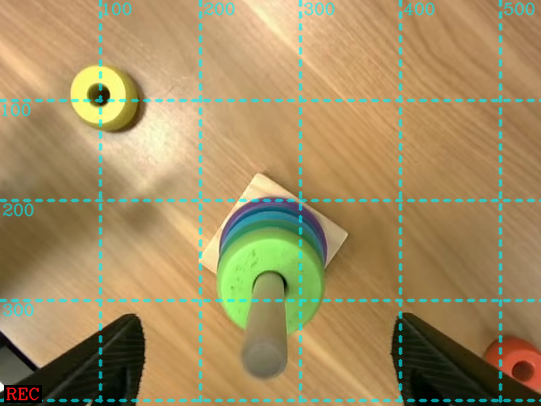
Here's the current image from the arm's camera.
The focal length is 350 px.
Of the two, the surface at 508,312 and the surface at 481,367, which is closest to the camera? surface at 481,367
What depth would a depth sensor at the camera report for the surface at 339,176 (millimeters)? 279
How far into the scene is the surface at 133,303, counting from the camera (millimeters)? 289
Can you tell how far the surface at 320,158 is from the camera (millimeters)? 278
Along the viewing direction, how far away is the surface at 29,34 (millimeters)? 273
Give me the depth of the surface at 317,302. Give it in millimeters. 166
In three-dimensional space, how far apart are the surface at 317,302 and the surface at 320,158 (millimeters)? 141
